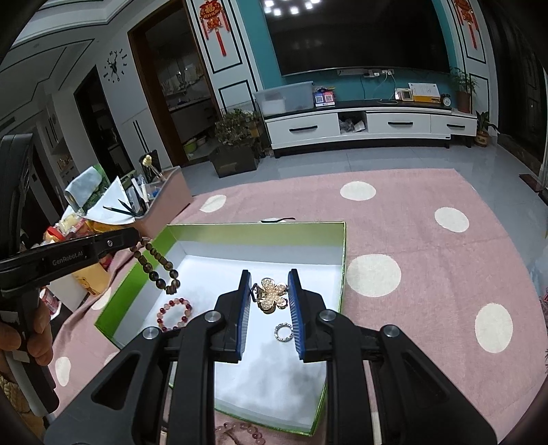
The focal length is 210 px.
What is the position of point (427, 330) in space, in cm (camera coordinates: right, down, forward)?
(16.6, 11.5, 15.6)

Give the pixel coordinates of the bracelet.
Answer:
(158, 265)

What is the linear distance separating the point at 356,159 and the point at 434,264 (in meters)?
1.44

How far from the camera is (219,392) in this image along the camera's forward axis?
163mm

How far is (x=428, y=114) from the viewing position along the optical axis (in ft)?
3.94

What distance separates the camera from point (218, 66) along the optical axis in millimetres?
1579

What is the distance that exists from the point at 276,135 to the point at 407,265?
64.72 inches

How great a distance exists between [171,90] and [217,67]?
2.27 metres

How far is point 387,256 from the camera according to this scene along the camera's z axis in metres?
0.25

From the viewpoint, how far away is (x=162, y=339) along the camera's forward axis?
6.1 cm

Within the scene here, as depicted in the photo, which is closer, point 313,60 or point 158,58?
point 313,60

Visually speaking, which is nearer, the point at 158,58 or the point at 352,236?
the point at 352,236

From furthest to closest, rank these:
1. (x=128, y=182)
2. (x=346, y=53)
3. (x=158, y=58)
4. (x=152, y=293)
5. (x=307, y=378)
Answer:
(x=158, y=58) > (x=346, y=53) > (x=128, y=182) > (x=152, y=293) > (x=307, y=378)

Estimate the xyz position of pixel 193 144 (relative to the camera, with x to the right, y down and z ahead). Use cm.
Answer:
(-121.6, -121.3, 300.1)

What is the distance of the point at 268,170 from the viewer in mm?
1674

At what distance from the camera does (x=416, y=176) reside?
1.211 feet

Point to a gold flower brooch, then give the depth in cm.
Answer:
(271, 295), 12.2 cm

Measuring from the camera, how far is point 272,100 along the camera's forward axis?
1.51 metres

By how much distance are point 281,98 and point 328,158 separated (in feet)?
2.05

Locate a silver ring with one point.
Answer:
[283,332]
